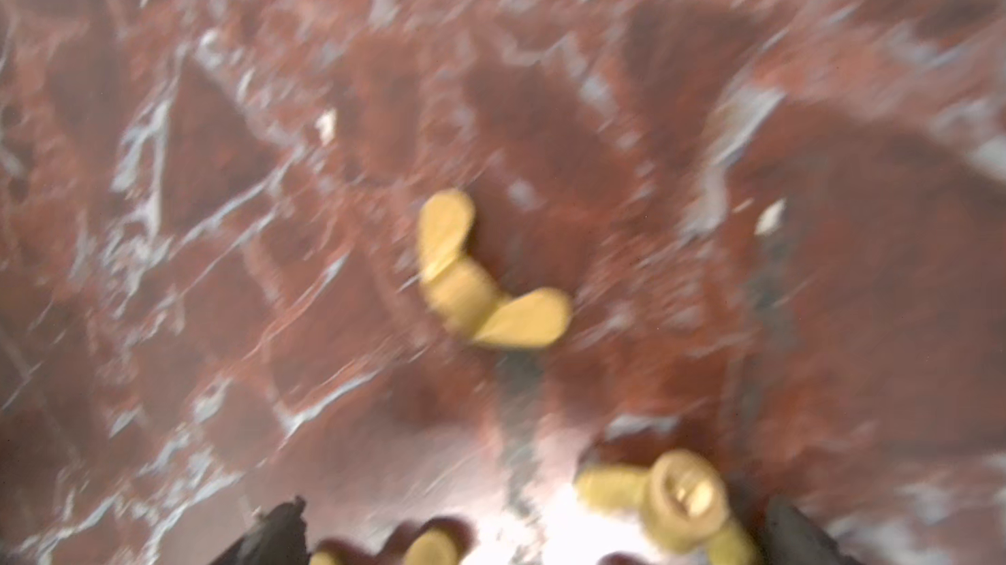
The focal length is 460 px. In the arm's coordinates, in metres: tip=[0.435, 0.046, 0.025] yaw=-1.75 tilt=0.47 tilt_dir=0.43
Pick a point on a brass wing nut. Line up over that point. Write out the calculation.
Brass wing nut: at (497, 320)
Going straight down, the gripper lands at: (540, 486)
Error right in the picture ≈ -0.007 m
Error up in the picture ≈ 0.038 m
Picture right, in the arm's axes = (cos(yaw), sin(yaw)) = (cos(-1.75), sin(-1.75)) = (-0.178, -0.984)
Picture up, in the arm's axes = (-sin(yaw), cos(yaw)) = (0.984, -0.178)
Move = error right · picture right + error up · picture up = -0.007 · (-0.178, -0.984) + 0.038 · (0.984, -0.178) = (0.039, 0.000) m
Goal = tip + move = (0.435, 0.046) + (0.039, 0.000) = (0.474, 0.046) m
Distance to move = √(0.039² + 0.000²) = 0.039 m
Already lined up (within 0.02 m)? 0.039 ≥ 0.02, so no
